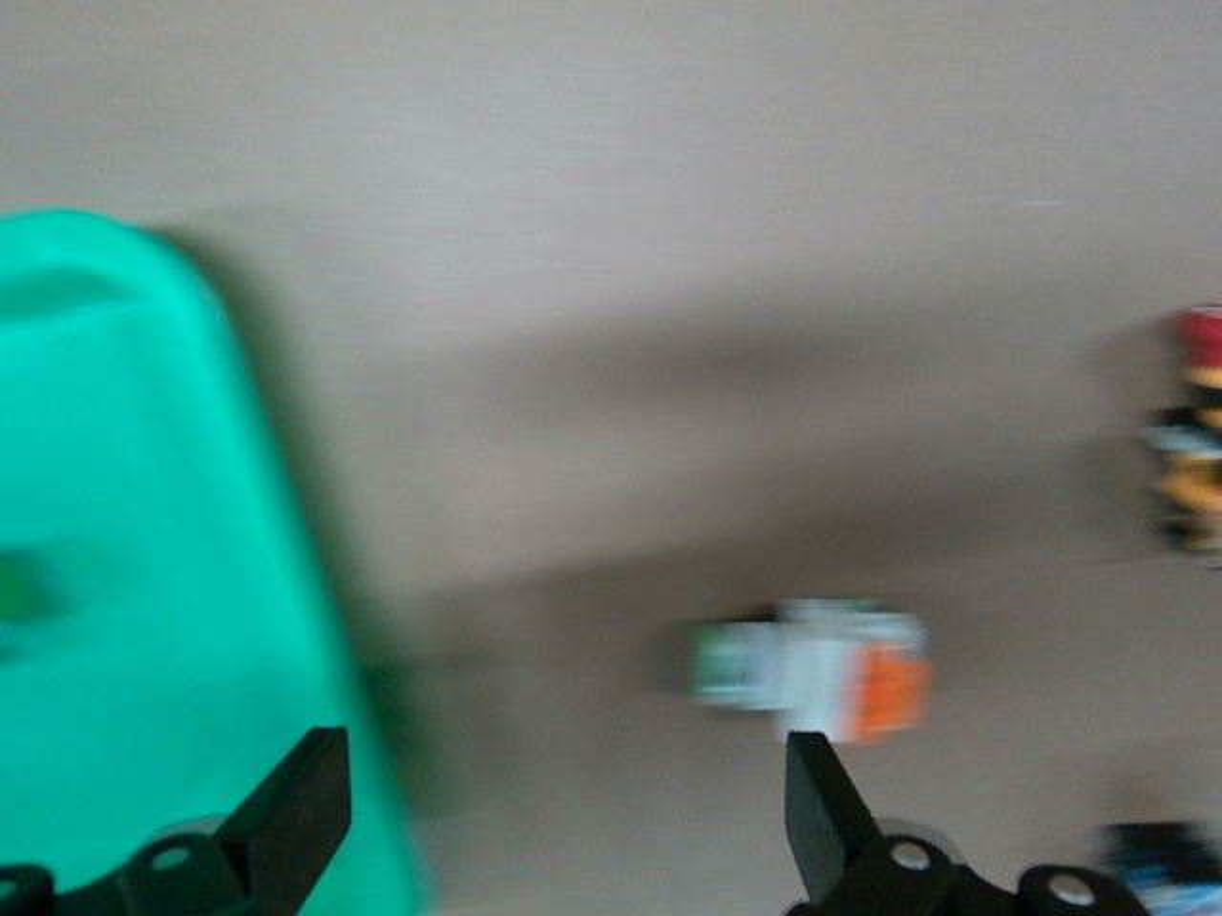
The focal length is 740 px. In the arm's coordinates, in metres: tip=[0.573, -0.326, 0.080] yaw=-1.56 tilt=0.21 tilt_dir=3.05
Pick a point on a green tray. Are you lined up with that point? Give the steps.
Green tray: at (176, 649)
Going straight down, the gripper lands at: (591, 572)
Error right in the image ≈ -0.146 m
Error up in the image ≈ -0.027 m
Image right, in the arm's axes = (cos(yaw), sin(yaw)) = (cos(-1.56), sin(-1.56)) = (0.011, -1.000)
Image up, in the arm's axes = (-sin(yaw), cos(yaw)) = (1.000, 0.011)
Move = error right × image right + error up × image up = -0.146 × (0.011, -1.000) + (-0.027) × (1.000, 0.011) = (-0.029, 0.146) m
Target = tip + move = (0.573, -0.326) + (-0.029, 0.146) = (0.544, -0.180) m
Length of the move = √((-0.029)² + 0.146²) = 0.149 m
Lined up (within 0.02 m)? 0.149 ≥ 0.02, so no
